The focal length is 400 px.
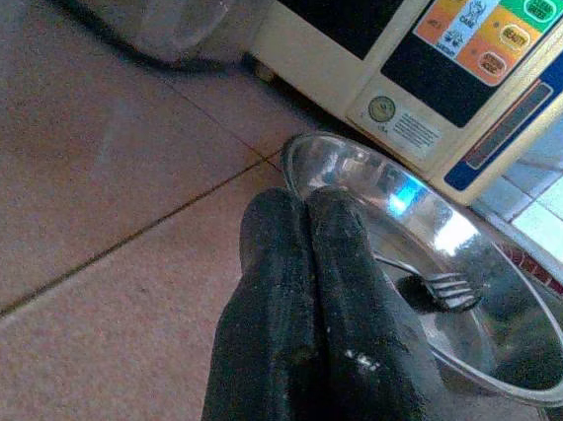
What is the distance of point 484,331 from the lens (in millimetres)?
210

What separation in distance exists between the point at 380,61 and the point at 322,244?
237 mm

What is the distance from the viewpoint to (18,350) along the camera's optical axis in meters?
0.09

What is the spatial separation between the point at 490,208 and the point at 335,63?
275 mm

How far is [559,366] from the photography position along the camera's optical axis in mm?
165

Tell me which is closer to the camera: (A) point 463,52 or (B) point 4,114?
(B) point 4,114

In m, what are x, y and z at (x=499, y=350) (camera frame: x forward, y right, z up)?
(0.198, 0.110, -0.071)

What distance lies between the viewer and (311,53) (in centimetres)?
28.7

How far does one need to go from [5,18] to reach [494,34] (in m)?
0.28

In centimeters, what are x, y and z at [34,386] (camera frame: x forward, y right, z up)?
(9.1, -5.7, -4.1)

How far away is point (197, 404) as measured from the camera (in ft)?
0.36

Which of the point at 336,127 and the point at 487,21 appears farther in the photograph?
the point at 336,127

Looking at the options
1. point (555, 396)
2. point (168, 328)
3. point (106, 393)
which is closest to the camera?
point (106, 393)

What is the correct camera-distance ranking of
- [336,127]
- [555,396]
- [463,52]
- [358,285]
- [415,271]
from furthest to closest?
[336,127]
[463,52]
[415,271]
[555,396]
[358,285]

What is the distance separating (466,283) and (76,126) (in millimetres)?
215

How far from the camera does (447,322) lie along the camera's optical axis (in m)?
0.20

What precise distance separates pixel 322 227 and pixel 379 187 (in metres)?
0.18

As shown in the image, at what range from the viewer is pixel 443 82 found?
26.8 centimetres

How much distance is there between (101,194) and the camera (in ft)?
0.47

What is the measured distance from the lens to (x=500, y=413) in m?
0.17

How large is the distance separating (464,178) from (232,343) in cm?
27.7

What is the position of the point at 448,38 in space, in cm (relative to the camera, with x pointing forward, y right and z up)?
(25.7, 11.1, 11.4)

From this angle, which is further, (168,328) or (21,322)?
(168,328)
